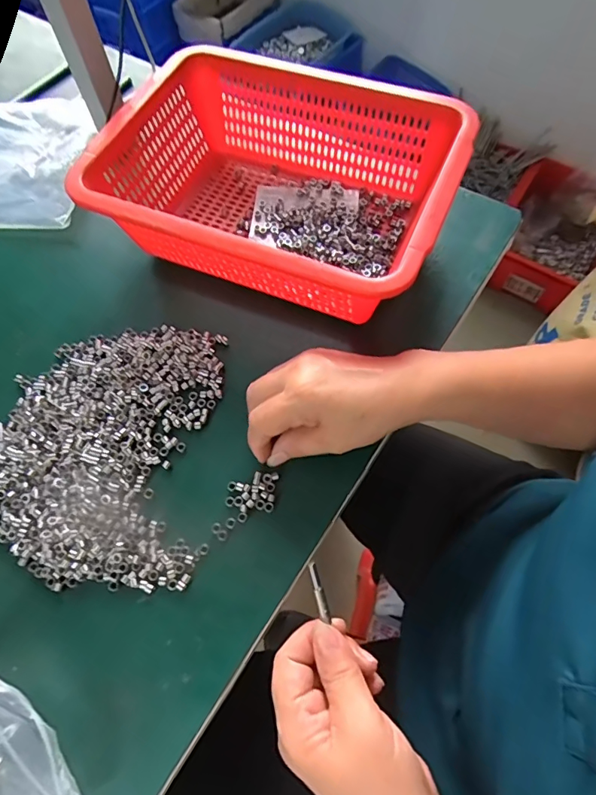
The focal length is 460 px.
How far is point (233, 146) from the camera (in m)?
0.384
